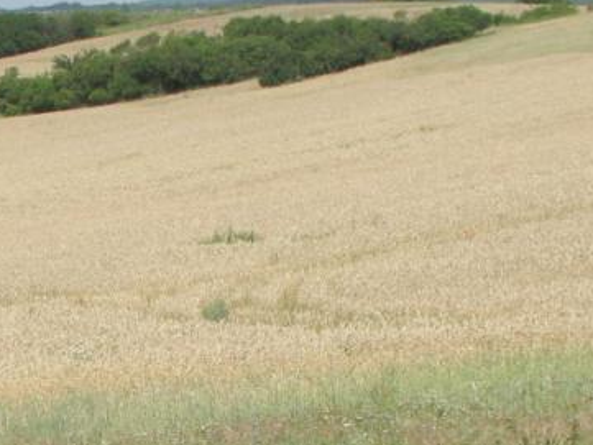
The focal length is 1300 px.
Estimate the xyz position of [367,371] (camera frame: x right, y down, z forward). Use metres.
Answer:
(0.64, 1.36, 11.94)

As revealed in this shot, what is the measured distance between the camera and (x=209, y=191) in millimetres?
32357

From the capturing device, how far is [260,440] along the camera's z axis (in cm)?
832

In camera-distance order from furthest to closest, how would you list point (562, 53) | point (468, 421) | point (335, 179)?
point (562, 53) → point (335, 179) → point (468, 421)

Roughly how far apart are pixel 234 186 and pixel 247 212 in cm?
480

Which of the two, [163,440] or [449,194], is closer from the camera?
[163,440]

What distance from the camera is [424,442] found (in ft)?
24.1

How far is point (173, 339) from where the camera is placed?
52.0 feet

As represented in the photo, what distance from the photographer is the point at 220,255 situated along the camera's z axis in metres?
22.9

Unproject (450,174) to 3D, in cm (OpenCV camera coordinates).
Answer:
(347, -108, 2966)

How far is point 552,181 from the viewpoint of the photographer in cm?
2694

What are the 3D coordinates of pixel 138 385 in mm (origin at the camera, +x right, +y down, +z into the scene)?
(-1527, 1574, 12567)

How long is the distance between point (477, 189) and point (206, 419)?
719 inches

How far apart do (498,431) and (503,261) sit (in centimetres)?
1238

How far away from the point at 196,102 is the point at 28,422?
46.9 metres

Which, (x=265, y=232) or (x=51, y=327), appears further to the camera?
(x=265, y=232)

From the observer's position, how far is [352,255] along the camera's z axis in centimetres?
2194

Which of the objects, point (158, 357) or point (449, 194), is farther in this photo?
point (449, 194)

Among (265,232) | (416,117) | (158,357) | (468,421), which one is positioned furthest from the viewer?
(416,117)

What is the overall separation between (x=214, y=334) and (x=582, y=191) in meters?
11.7

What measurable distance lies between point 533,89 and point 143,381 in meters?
33.1

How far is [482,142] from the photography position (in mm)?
34614

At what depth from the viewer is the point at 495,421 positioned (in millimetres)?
7774
